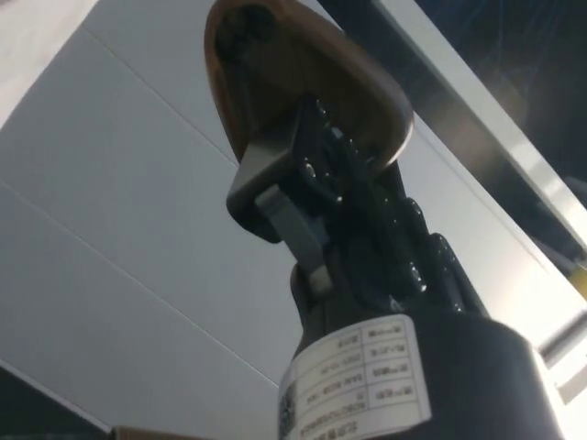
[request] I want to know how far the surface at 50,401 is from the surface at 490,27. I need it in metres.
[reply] Around 2.439 m, point to point.
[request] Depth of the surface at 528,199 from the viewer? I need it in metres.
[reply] 2.884 m or so.
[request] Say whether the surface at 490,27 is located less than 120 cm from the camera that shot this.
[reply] No
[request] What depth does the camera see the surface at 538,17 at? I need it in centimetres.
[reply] Estimated at 270.4 cm.
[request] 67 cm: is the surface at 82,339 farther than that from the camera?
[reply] Yes
